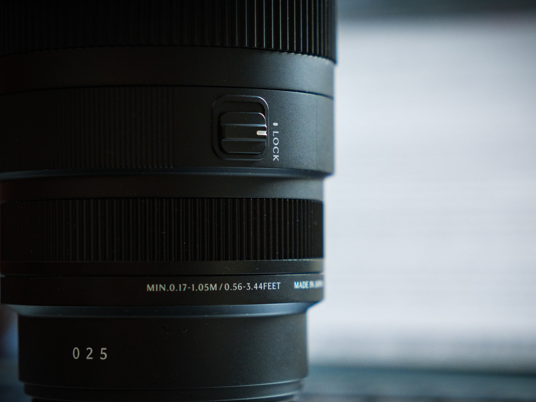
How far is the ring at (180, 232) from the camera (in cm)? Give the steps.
Edge pixels: (0, 228), (322, 228)
Physical size ≈ 6.9 cm
Size in pixels = 322 - 0 = 322 px
Focal length ≈ 1470 px
Distance from the camera = focal length · physical size / size in pixels = 1470 · 6.9 / 322 = 31.5 cm
